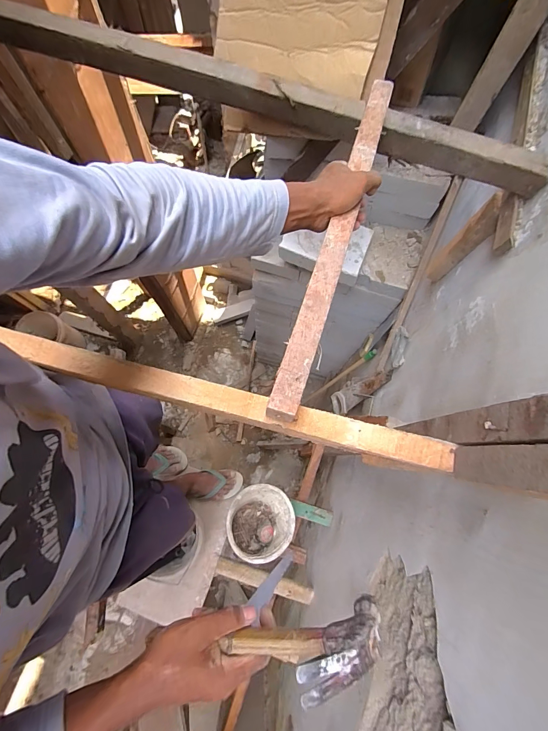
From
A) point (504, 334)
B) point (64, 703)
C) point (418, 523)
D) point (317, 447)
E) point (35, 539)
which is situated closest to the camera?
point (35, 539)

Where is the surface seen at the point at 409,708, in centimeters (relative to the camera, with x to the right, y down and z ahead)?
(21.8, 55.1, 53.3)

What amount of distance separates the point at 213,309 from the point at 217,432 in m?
0.998

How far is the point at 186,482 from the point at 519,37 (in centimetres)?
150.9

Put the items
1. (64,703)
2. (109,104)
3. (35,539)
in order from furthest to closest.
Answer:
(109,104)
(64,703)
(35,539)

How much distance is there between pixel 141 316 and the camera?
2704mm

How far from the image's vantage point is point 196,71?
23.71 inches

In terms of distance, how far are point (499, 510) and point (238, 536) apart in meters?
0.963

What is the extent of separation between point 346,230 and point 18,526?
1.517ft

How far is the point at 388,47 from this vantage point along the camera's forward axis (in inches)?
26.35

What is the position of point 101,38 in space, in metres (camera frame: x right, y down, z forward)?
(-0.319, -0.604, 0.615)

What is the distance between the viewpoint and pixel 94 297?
1.951 meters

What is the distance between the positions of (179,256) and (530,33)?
0.930 meters

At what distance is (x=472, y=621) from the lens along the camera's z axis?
17.86 inches

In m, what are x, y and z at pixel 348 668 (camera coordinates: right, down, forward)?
(0.061, 0.247, 0.271)

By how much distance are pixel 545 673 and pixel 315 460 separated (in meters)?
1.064

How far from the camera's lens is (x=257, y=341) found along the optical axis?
2607mm

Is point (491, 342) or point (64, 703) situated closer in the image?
point (64, 703)

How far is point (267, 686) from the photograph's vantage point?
1.535 m

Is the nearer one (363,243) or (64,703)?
(64,703)

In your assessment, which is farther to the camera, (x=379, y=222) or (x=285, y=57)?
(x=379, y=222)

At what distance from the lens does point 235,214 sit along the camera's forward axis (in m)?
0.359

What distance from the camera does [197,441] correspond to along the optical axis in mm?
2463
